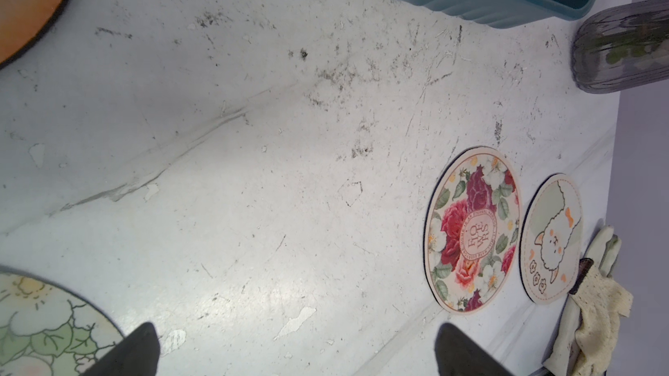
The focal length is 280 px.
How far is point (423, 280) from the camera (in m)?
0.28
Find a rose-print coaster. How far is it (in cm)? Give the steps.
Location: (472, 224)
Endpoints: (462, 312), (482, 147)
Size in the image = √((482 − 462)² + (312 − 147)²) = 166 px
Physical size ≈ 17.7 cm
Depth = focal length × physical size ÷ size in the image = 280 × 17.7 ÷ 166 = 29.9 cm
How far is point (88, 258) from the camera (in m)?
0.16
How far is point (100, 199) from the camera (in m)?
0.16
